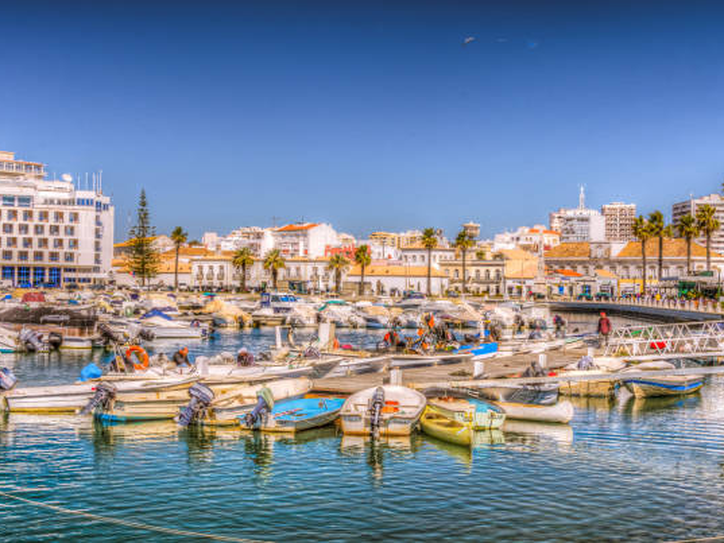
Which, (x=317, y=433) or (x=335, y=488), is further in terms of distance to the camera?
(x=317, y=433)

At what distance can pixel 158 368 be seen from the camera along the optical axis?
2844cm

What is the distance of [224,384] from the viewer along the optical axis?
2872 centimetres

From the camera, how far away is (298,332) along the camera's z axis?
74790 millimetres

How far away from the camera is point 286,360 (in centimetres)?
3432

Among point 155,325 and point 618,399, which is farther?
point 155,325

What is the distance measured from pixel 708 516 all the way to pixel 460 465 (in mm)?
6645

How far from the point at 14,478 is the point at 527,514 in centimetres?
1321

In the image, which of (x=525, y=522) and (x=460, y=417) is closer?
(x=525, y=522)

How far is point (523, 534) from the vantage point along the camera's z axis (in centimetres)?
1595

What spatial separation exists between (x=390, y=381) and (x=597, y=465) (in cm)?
893

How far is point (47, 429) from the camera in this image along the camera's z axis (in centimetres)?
2471

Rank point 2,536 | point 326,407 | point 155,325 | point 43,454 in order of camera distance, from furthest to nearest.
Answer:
point 155,325
point 326,407
point 43,454
point 2,536

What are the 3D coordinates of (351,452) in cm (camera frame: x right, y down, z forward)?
(-33, 552, 2247)

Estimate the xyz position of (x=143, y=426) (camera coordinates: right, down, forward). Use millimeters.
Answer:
(-7676, 5453, 25647)

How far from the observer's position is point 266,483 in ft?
63.6

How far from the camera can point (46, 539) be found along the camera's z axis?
1526 cm

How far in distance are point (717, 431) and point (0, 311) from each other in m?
54.9

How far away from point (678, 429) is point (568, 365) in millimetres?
8938

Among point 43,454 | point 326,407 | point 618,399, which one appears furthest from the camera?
point 618,399

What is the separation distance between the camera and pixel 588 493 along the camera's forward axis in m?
18.8

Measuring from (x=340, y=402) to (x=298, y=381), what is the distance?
2.38 metres

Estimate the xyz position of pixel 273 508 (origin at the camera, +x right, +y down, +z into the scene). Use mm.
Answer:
(-2113, 5634, 17402)
